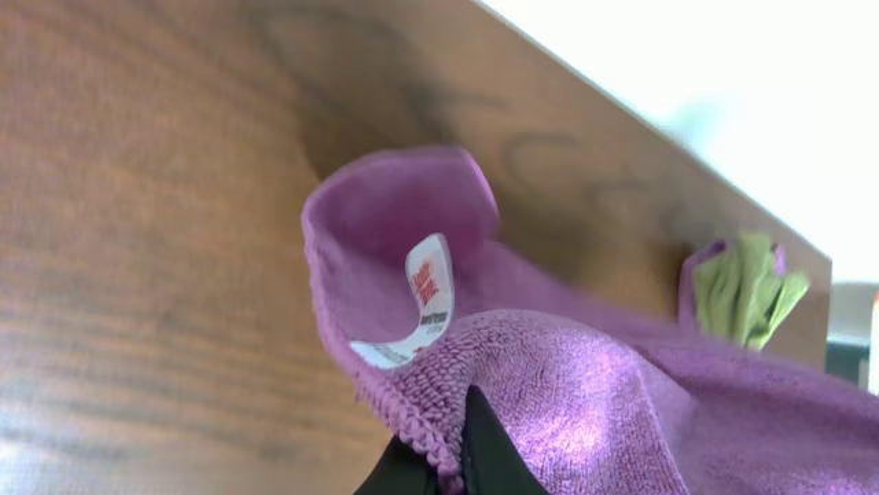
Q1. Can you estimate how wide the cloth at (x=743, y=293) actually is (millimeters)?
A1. 123

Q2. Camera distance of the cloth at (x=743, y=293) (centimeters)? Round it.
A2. 48

